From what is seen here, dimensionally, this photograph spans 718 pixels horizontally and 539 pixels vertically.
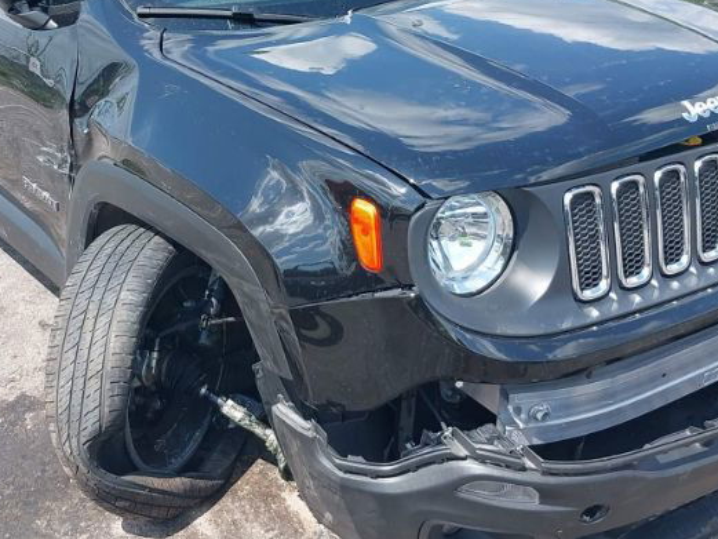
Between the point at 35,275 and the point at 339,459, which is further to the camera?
the point at 35,275

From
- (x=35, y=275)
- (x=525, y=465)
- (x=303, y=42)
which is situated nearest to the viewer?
(x=525, y=465)

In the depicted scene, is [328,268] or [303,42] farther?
[303,42]

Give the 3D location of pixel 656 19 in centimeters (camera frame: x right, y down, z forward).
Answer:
(83, -70, 348)

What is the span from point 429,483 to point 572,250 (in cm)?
61

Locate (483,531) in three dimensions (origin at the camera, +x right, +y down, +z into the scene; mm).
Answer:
(278, 589, 2878)

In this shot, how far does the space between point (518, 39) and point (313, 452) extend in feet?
3.99

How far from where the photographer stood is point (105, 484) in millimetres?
3300

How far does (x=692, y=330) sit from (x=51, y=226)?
80.7 inches

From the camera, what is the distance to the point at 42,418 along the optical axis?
14.0 feet

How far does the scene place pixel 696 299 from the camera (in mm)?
3015

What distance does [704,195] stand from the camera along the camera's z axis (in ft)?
9.93

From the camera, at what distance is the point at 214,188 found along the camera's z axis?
2.97 metres

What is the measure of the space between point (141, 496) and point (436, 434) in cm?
93

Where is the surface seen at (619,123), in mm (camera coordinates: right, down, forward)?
(593, -334, 2859)

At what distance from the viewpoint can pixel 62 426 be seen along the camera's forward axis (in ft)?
10.9

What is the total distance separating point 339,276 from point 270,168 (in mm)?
321

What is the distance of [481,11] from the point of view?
352 cm

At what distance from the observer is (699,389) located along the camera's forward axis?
3273 mm

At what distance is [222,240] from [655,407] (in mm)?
1110

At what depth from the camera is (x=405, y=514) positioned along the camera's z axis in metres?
2.83

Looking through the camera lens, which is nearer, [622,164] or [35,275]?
[622,164]

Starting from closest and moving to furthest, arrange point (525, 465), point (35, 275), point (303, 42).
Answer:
point (525, 465), point (303, 42), point (35, 275)
